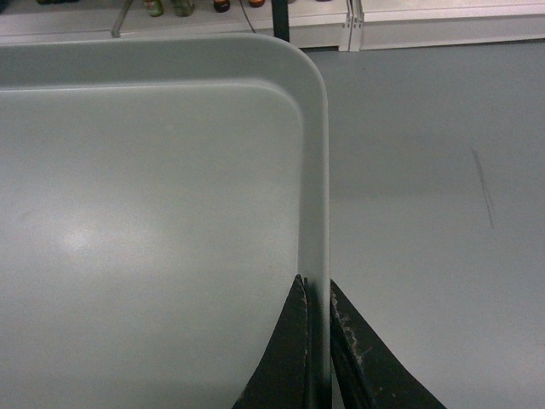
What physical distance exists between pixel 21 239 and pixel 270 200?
0.086 metres

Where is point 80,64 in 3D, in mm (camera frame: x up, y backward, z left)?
(60, -139, 81)

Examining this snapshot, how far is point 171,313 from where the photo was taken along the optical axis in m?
0.103

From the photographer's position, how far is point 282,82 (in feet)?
0.438

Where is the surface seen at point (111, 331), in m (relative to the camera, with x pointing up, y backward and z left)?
(-0.036, -0.101, 0.050)

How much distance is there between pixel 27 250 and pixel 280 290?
0.284ft

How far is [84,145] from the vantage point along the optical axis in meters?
0.131

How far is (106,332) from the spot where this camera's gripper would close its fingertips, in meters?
0.062

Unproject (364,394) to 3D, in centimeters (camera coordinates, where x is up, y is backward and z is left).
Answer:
(-3.3, -6.0, -1.5)

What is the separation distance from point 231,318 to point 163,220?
4.1cm

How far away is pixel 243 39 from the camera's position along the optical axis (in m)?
0.127

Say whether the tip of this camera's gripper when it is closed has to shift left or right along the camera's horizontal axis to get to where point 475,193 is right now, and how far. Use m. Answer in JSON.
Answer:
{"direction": "right", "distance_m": 0.588}

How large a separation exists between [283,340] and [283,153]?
7.0cm

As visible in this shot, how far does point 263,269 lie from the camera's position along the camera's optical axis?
0.347 feet

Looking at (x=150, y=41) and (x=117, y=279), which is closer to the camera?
(x=117, y=279)

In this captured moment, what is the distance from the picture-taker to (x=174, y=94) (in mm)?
138

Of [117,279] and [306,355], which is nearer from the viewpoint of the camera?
[306,355]

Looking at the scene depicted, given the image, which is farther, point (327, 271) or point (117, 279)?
point (117, 279)

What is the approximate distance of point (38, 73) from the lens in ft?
0.466

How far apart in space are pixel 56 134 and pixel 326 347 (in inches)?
5.09

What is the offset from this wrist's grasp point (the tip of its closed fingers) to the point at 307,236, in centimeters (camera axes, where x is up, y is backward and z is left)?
(1.5, -0.1, 0.0)

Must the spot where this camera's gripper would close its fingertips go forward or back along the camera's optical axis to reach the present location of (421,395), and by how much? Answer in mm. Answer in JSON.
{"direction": "back", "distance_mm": 42}

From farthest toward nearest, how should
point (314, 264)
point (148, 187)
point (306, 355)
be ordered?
point (148, 187) > point (314, 264) > point (306, 355)

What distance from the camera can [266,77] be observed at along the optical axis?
0.441 ft

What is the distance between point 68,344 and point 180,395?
0.126 ft

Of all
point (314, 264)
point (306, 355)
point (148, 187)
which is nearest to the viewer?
point (306, 355)

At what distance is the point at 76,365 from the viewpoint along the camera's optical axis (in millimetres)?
98
